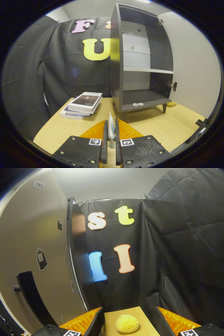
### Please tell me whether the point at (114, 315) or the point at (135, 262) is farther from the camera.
Looks like the point at (135, 262).

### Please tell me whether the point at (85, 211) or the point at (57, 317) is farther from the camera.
Looks like the point at (85, 211).

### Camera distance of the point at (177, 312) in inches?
26.0 inches from the camera.

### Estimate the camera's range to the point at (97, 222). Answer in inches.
The point at (97, 222) sits about 39.4 inches away.

